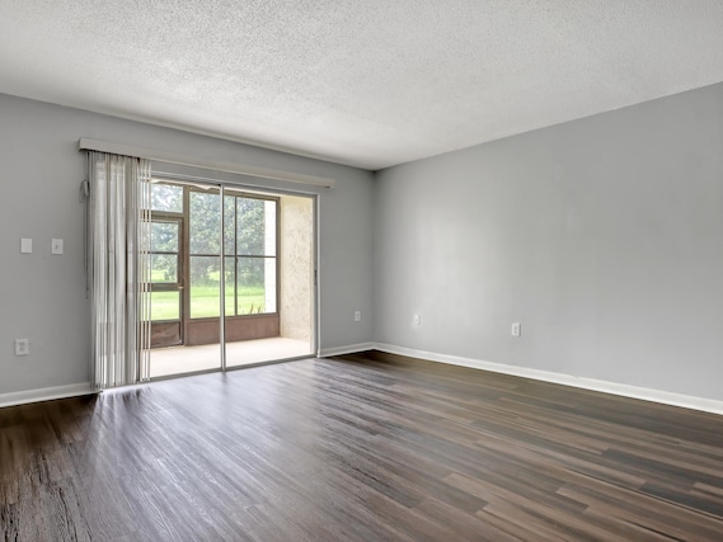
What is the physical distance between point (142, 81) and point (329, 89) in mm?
1391

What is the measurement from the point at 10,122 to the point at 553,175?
15.7ft

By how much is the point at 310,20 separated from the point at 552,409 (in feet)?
10.4

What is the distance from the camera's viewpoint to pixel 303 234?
5.76m

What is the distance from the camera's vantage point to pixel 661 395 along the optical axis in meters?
3.52

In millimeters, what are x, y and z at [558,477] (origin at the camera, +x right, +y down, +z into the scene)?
(1015, 1068, 2212)

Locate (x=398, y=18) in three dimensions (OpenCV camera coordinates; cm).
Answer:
(21, -141, 239)

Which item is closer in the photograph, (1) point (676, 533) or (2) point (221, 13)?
(1) point (676, 533)

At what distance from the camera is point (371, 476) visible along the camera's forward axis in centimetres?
223

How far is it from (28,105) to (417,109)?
3.25 meters

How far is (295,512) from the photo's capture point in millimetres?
1891

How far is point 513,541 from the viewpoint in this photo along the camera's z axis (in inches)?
66.2

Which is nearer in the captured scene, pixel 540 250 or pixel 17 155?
pixel 17 155

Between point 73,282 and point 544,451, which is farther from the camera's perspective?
point 73,282

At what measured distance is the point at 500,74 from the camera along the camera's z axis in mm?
3093

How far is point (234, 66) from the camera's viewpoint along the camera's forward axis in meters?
2.93

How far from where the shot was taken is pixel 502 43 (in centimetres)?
267

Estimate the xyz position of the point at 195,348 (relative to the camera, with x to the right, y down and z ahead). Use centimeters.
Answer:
(-211, 98, 540)

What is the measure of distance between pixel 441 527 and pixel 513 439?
3.74 ft

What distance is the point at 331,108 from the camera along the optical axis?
3.72 metres

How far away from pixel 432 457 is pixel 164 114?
11.8ft

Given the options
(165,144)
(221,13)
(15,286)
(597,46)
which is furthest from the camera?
(165,144)

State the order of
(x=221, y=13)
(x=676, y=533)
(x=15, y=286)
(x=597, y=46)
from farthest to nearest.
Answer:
(x=15, y=286)
(x=597, y=46)
(x=221, y=13)
(x=676, y=533)
